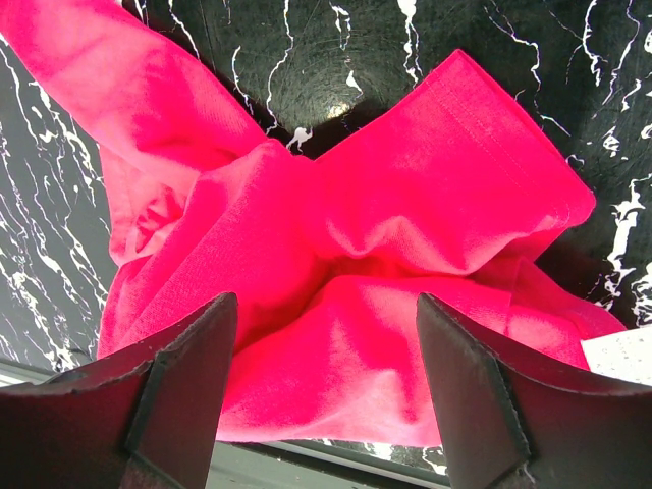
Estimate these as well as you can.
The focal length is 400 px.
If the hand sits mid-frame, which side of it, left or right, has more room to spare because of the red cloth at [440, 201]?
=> Left
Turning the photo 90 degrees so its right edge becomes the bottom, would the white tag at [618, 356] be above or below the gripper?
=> Below
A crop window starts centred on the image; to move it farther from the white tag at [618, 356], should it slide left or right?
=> Left
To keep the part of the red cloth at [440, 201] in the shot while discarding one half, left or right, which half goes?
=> Left
